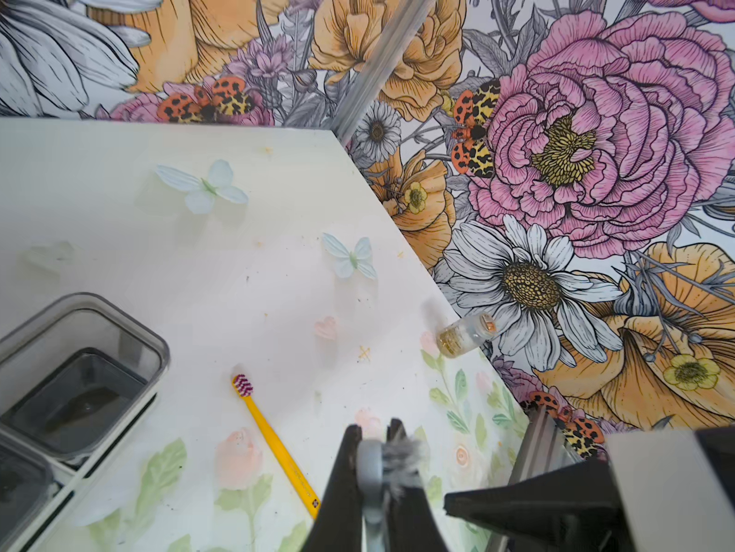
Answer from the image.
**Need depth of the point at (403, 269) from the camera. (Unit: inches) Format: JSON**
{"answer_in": 23.9}

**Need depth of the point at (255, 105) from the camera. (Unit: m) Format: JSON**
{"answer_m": 0.560}

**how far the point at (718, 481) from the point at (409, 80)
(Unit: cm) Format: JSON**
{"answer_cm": 69.3}

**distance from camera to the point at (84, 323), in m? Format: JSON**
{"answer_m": 0.211}

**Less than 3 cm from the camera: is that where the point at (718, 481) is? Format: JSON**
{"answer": false}

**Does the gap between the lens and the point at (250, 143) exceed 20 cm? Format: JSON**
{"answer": true}

